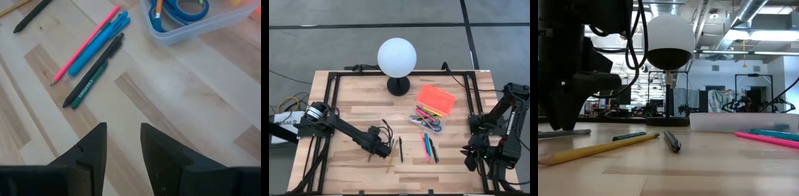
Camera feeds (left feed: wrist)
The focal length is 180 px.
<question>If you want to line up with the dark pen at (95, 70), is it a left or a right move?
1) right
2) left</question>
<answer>2) left</answer>
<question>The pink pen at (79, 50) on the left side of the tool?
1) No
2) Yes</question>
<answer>2) Yes</answer>
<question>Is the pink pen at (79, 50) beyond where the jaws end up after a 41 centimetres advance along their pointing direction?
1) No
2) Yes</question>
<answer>1) No</answer>
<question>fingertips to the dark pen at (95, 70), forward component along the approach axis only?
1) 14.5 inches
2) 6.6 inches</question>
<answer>2) 6.6 inches</answer>
